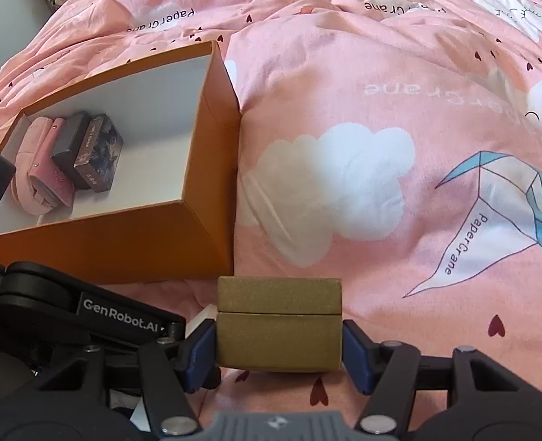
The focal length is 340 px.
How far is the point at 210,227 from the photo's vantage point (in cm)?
25.2

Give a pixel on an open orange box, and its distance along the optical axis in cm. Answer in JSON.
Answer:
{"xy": [204, 196], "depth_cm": 25.2}

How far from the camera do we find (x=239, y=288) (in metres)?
0.142

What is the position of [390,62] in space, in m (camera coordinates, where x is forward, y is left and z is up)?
(0.275, -0.109, 0.148)

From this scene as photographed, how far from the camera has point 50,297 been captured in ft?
0.344

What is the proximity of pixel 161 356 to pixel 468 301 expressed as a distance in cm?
16.6

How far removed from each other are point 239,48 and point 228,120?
0.569ft

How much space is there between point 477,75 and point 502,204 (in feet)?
0.803

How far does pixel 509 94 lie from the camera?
32.9cm

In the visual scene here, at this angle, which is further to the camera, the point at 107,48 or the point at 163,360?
the point at 107,48

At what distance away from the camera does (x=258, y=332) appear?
134mm

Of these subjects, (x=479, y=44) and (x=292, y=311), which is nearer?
(x=292, y=311)

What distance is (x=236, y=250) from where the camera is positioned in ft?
0.987

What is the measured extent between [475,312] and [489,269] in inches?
1.23

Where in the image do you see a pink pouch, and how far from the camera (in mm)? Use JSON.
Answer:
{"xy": [43, 168], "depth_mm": 342}

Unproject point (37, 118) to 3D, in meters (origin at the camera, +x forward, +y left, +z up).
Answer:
(0.371, 0.319, 0.146)

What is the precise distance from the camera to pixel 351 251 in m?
0.243

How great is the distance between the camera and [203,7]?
2.066 feet

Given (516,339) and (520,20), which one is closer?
(516,339)
